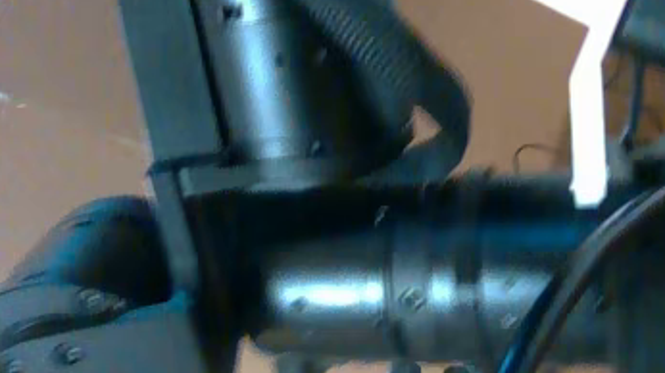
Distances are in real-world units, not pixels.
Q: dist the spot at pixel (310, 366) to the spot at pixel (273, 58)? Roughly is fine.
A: ~9 centimeters
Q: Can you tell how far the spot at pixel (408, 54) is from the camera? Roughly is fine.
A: Depth: 16 centimeters.
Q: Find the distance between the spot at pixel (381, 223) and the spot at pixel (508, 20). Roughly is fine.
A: I get 81 centimeters.
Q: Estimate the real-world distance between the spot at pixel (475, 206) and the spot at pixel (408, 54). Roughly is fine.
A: ~4 centimeters
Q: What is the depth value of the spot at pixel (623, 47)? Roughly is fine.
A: The camera is 13 centimeters from the spot at pixel (623, 47).
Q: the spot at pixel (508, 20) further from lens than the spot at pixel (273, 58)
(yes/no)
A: Yes
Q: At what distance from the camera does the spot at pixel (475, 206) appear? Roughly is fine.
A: 16 centimeters.
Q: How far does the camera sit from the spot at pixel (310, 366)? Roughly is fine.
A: The depth is 19 centimeters.
